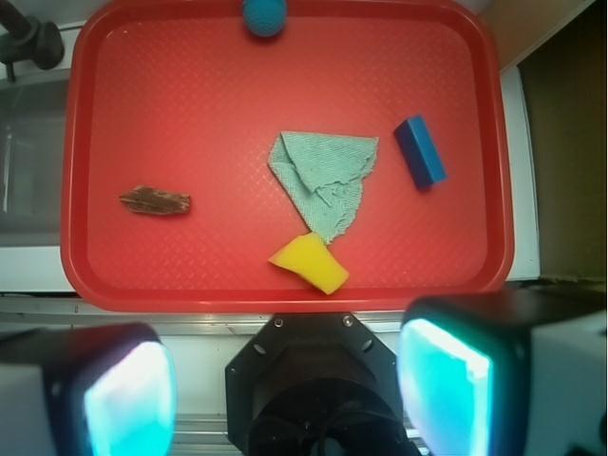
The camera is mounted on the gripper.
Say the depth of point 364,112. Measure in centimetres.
29.1 cm from the camera.
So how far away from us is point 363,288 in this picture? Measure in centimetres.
28.1 cm.
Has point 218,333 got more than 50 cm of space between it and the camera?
nope
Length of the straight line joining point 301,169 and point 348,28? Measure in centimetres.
Estimated: 15.2 cm.
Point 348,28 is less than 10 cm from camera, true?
nope
